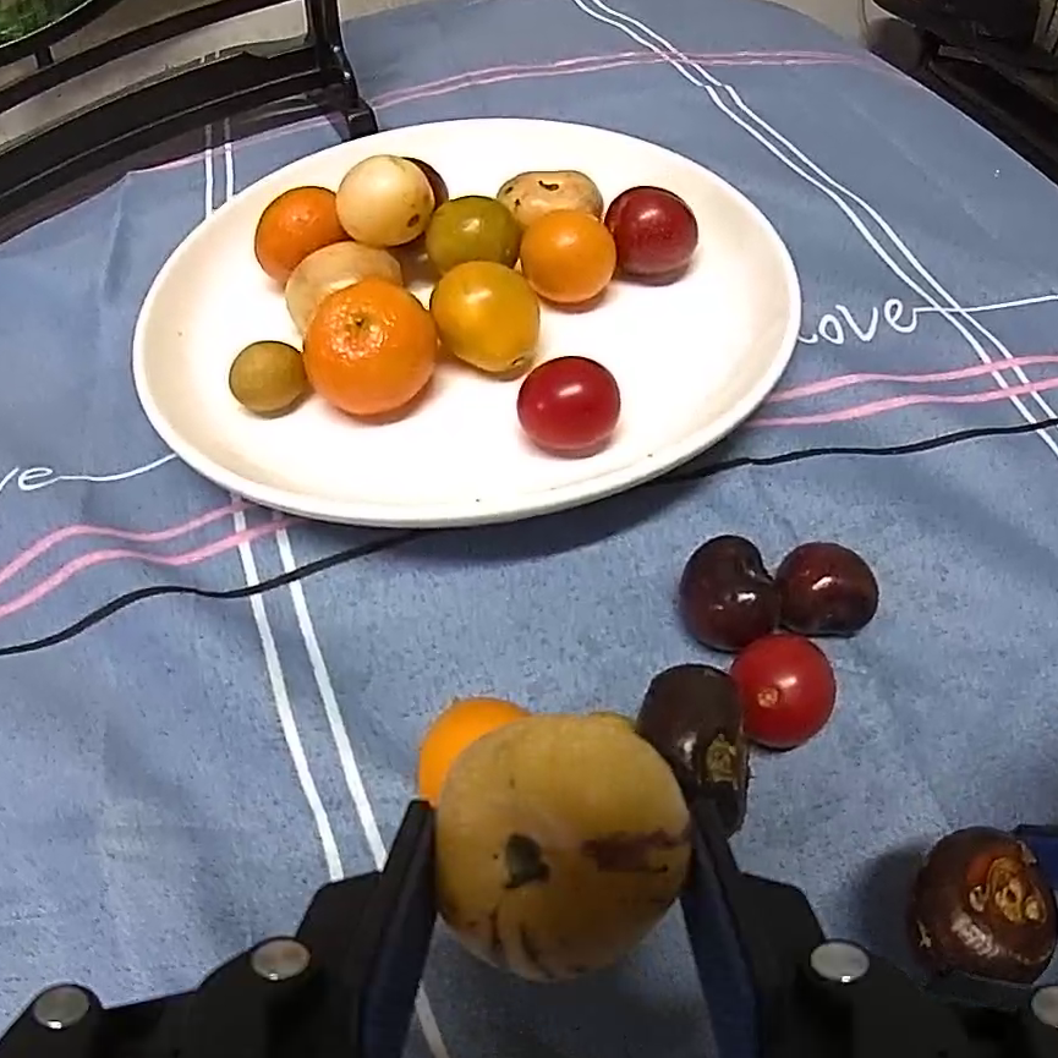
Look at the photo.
(1) If the yellow fruit near column 559, row 820 and the red tomato near column 784, row 675 were packed into a tray keeping their left-to-right order from the photo, which end would the red tomato near column 784, row 675 go in, right or left?
Solution: right
(2) If the two were slid sideways, each keeping its distance from the camera, until they overlapped in the picture, which of the orange fruit near column 369, row 339 or the yellow fruit near column 559, row 820 would be on top?
Solution: the yellow fruit
(3) If a robot wrongly reported which side of the yellow fruit near column 559, row 820 the orange fruit near column 369, row 339 is on, what did it report, right or left?
Solution: right
(4) To get the orange fruit near column 369, row 339 out of the picture by the longest sideways route, do I slide it right or left?
Solution: right
